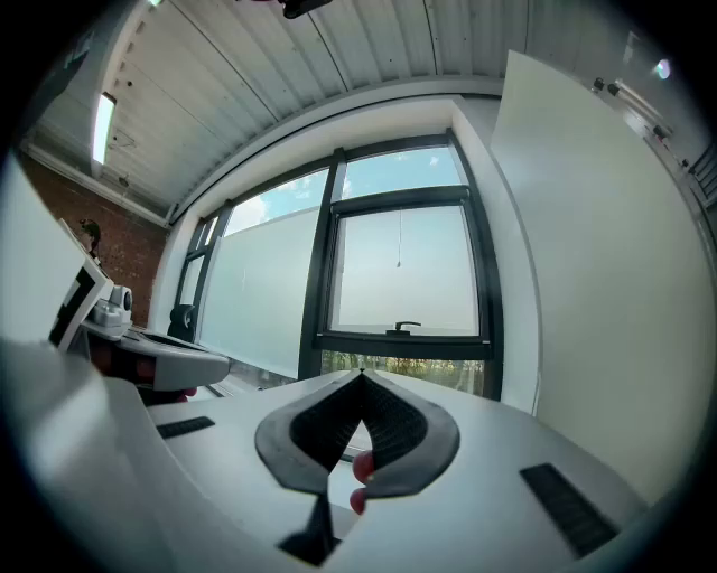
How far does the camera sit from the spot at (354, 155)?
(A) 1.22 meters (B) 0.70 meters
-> (A)
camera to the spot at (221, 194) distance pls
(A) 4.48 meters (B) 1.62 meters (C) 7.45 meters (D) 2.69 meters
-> (B)
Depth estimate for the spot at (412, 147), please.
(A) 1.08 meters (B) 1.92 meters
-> (A)
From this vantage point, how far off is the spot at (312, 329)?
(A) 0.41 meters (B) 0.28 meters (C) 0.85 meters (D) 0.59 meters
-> (C)
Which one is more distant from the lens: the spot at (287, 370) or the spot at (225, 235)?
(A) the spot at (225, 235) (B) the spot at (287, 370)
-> (A)
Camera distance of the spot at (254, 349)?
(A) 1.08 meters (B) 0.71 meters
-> (A)
